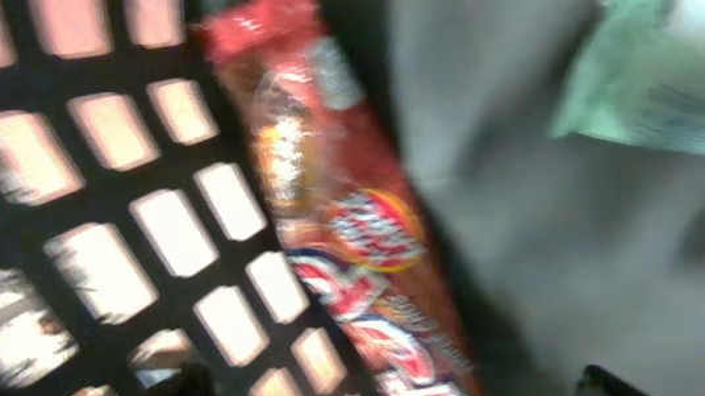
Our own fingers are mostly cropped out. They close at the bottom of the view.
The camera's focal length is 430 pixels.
(1) How far is the long red snack wrapper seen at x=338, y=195 from my fingertips?
Solution: 2.5 in
(2) For alignment with the teal packet, how should the TCP move sideways and vertically in the tool frame?
Solution: 2.3 in right, 2.5 in up
(3) How far does the hand have to reach forward to get level with the teal packet?
Solution: 0.6 in
